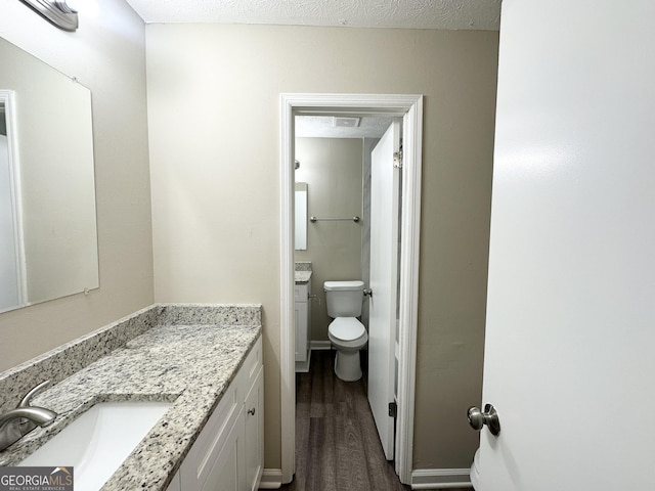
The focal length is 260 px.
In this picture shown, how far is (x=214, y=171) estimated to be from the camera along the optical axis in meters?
1.34

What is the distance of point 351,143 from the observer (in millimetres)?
2877

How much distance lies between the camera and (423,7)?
1.19 m

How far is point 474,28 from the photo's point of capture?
4.26 ft

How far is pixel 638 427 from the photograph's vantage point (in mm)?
335

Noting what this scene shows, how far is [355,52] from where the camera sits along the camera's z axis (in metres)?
1.31

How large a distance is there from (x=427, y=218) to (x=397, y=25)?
953mm

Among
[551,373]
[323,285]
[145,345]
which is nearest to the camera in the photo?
[551,373]

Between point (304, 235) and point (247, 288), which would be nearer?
point (247, 288)

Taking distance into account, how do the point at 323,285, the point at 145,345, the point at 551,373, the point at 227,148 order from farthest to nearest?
1. the point at 323,285
2. the point at 227,148
3. the point at 145,345
4. the point at 551,373

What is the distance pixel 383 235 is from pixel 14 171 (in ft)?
5.08

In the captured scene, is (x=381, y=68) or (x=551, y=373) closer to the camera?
(x=551, y=373)

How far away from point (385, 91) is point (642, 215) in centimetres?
123

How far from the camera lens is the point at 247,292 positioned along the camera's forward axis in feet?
4.53

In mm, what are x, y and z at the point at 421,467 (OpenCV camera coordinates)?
(512, 1217, 1443)

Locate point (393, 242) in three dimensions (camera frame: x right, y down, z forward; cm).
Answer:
(37, -1, 148)

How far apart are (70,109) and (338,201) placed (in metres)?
2.23

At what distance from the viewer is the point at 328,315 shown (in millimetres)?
2988

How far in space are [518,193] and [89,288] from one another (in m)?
1.41

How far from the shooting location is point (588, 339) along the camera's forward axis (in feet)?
1.33

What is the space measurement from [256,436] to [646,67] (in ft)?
5.34

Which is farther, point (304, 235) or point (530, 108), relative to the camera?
point (304, 235)

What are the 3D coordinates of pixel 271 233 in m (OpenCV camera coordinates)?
(-0.29, -0.06, 1.36)
